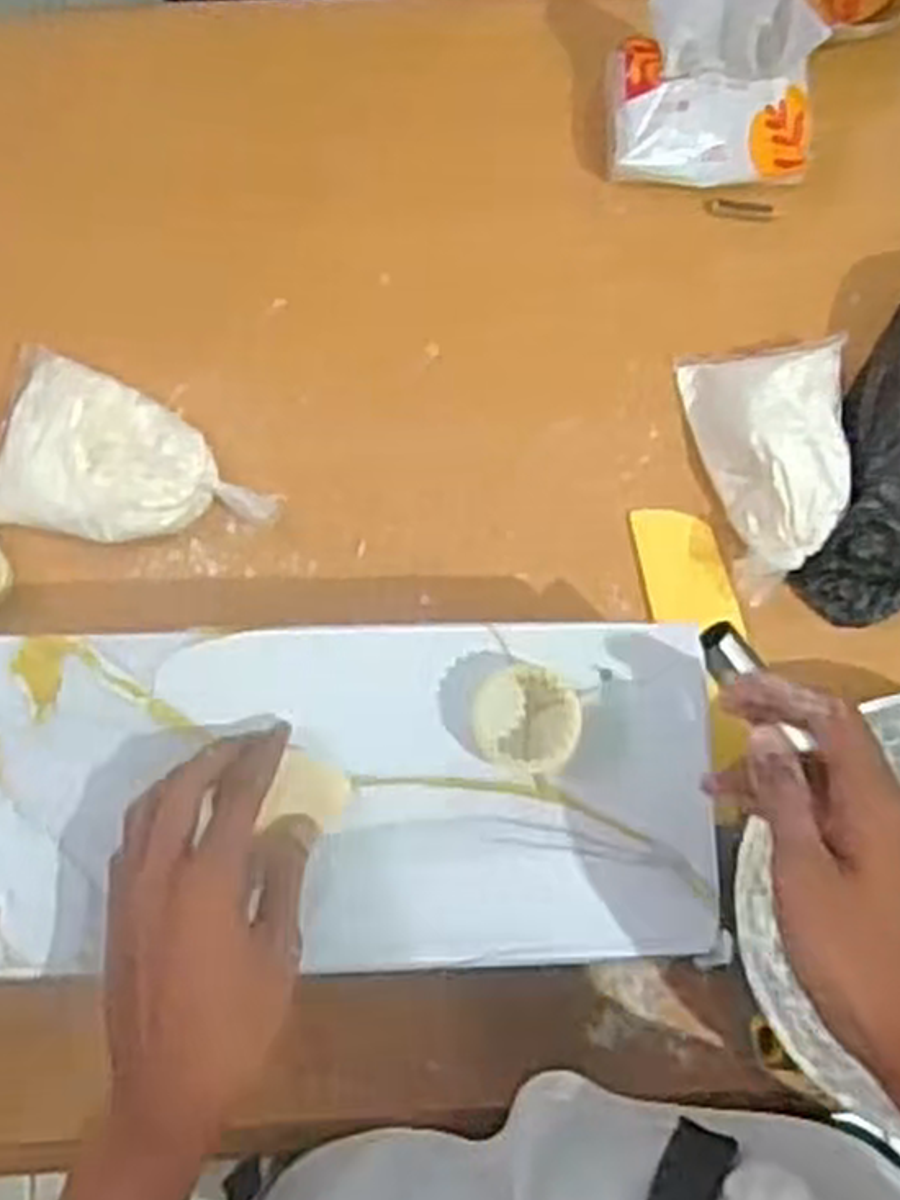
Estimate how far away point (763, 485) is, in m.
0.754
